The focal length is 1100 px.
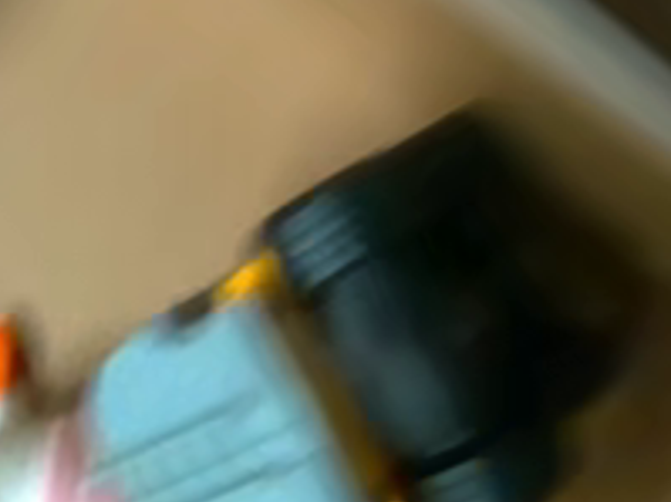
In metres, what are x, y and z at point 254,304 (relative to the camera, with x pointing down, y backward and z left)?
(0.009, -0.176, 0.013)

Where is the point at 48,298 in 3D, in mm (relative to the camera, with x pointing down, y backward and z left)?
(11, -254, 66)

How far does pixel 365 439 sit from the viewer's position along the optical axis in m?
0.179

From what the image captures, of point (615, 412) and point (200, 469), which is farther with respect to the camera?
point (615, 412)

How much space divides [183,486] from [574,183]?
102 mm

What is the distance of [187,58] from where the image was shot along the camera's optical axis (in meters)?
0.257

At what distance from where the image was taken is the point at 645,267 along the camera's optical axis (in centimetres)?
24.3

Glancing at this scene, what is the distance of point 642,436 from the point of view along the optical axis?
0.645 feet

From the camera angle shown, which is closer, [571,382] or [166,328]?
[166,328]

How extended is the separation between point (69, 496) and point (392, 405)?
7.5 centimetres

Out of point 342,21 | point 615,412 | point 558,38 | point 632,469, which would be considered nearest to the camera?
point 558,38

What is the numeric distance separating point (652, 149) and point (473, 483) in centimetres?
6.1

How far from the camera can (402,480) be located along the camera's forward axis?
0.590ft

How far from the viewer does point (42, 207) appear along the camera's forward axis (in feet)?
0.834

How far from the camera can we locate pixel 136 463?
18.2 centimetres

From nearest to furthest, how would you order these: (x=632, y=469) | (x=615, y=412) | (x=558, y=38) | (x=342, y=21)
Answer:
(x=558, y=38) → (x=632, y=469) → (x=615, y=412) → (x=342, y=21)

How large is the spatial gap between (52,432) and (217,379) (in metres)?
0.064

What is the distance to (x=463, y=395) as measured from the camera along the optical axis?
181mm

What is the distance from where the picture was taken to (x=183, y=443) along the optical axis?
17.6 centimetres

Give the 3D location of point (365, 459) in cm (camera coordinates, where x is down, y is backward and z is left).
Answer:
(3.4, -17.7, -0.5)

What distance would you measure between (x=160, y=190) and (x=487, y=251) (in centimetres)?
8.9
